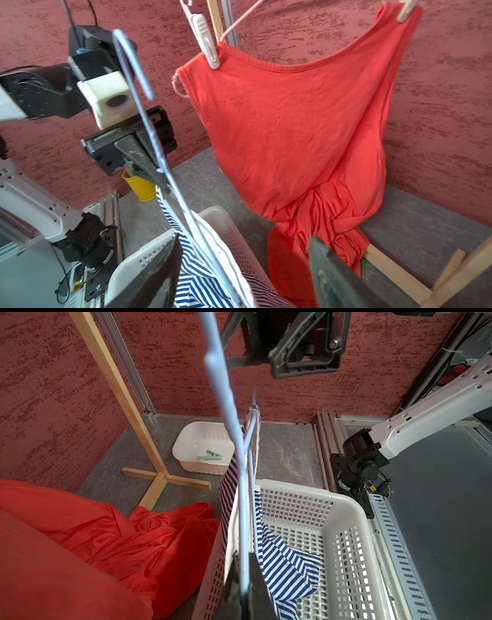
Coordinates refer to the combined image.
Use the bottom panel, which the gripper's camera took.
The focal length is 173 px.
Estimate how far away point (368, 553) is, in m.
0.286
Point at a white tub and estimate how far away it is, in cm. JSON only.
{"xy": [205, 468], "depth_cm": 49.8}
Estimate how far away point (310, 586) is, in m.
0.299
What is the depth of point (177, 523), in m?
0.427
